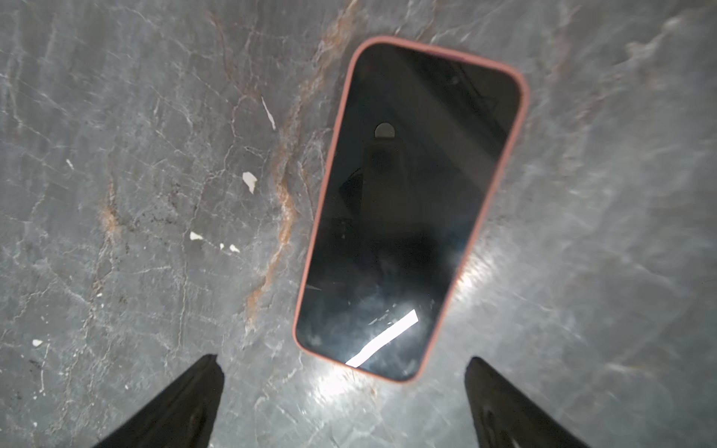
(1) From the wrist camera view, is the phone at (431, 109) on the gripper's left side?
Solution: no
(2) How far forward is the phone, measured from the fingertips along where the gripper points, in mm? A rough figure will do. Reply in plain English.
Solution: In the gripper's forward direction, the gap from the tips to the phone measures 60mm.
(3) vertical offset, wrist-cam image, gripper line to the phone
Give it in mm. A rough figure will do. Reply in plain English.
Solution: To line the gripper up with the phone in its own frame, it must move 81mm up.
